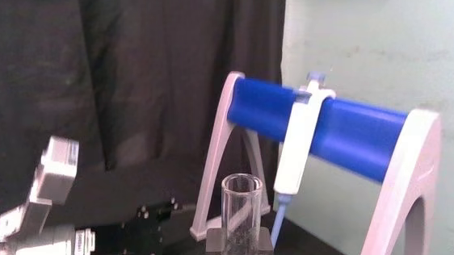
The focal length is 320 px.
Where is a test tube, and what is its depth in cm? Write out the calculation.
Location: (241, 188)
Opposite edges: (222, 238), (258, 239)
Span in the image = √((258 - 222)² + (239 - 238)²) = 36 px
Physical span ≈ 1.6 cm
Depth = focal length · physical span / span in the image = 320 · 1.6 / 36 = 14.2 cm
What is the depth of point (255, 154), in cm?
57.0
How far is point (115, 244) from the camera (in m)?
0.360
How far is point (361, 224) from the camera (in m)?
0.826
